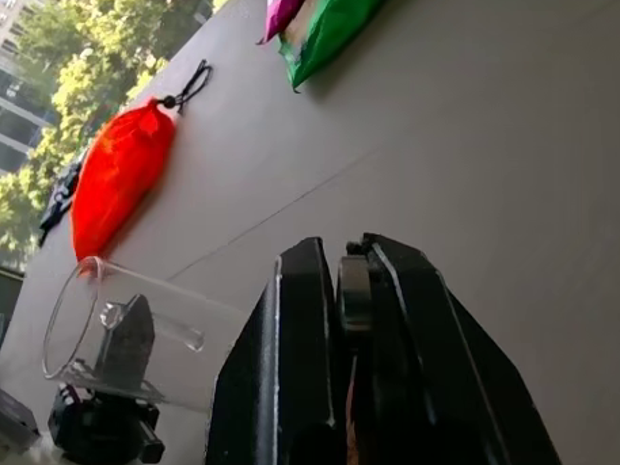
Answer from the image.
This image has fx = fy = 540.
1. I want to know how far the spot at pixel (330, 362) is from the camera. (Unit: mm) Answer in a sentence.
I'd say 63mm.
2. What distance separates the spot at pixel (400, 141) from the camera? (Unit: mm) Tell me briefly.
Estimated at 303mm.
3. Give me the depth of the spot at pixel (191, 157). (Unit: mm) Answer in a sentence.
The camera is 544mm from the spot at pixel (191, 157).
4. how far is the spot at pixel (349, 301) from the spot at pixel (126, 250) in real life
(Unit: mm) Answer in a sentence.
I get 525mm.
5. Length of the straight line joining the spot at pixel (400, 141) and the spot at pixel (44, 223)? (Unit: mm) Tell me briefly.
roughly 668mm
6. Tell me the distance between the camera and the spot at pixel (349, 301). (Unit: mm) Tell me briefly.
Estimated at 72mm.
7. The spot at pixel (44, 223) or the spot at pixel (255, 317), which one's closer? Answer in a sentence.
Pretty sure it's the spot at pixel (255, 317).
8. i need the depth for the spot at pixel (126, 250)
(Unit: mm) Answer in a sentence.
I'd estimate 559mm.
